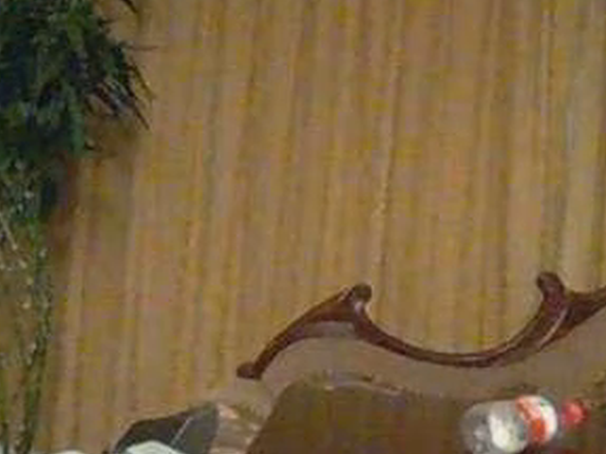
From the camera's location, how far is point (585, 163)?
9.530 feet

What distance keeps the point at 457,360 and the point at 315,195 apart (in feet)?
2.863

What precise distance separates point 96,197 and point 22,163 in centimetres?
66.5

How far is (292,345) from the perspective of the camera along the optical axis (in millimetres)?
2441

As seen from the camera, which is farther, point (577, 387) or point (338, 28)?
point (338, 28)

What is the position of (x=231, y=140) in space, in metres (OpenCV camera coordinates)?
(-0.252, -0.309, 3.008)

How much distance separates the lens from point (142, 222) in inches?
119.12

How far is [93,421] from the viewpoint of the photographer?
303.0 cm

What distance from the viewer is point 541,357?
7.871ft

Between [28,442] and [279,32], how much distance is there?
62.63 inches

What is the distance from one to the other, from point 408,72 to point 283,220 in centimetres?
69.2

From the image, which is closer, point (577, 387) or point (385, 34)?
point (577, 387)

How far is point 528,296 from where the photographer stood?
9.487 feet

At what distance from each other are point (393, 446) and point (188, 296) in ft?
6.888

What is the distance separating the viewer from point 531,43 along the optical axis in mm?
2928

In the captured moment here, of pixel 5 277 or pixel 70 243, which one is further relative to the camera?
pixel 70 243

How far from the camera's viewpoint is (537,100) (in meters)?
2.920

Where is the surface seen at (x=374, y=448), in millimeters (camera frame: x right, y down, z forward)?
(85, 262, 978)

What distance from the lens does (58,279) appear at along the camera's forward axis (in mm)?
3008

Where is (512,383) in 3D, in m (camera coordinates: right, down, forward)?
(0.579, 0.433, 2.263)

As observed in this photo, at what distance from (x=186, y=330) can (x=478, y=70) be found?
4.592ft
